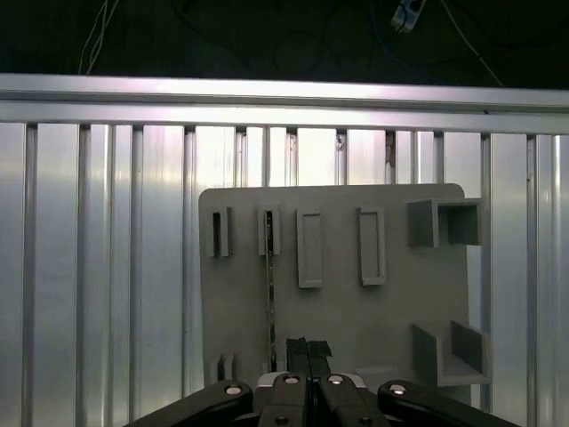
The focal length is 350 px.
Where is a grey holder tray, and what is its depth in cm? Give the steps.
Position in the image: (370, 257)
Edge pixels: (201, 290), (466, 284)
Size in pixels = √((466 − 201)² + (290 − 284)²) = 265 px
Real size ≈ 20.6 cm
Distance from the camera = focal length × real size / size in pixels = 350 × 20.6 / 265 = 27.2 cm
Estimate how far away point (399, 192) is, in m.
0.274
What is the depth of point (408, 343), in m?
0.271
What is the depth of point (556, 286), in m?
0.288
